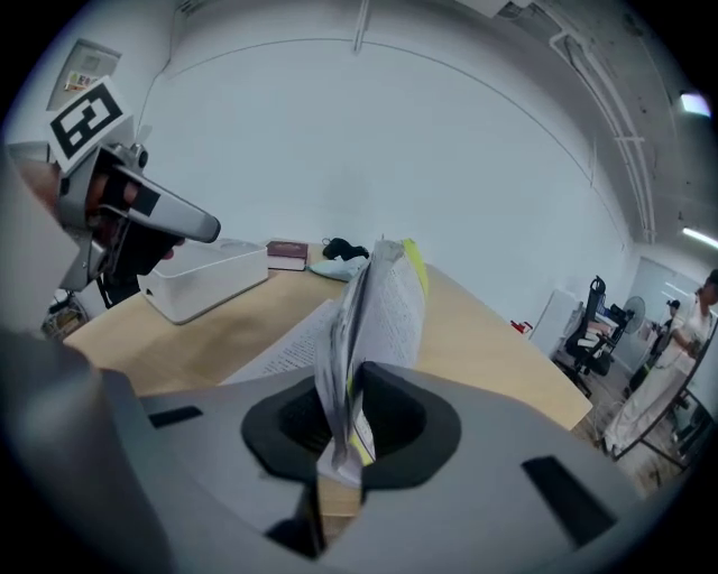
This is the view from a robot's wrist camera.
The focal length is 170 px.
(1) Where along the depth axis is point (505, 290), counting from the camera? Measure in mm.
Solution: I'd say 1162 millimetres.
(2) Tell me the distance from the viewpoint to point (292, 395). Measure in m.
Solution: I'd estimate 0.065 metres.
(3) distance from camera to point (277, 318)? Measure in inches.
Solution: The depth is 11.1 inches.
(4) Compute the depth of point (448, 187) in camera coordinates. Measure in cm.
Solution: Close to 88.0 centimetres.
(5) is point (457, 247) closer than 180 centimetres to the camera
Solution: Yes
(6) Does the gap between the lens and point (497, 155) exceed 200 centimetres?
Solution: No
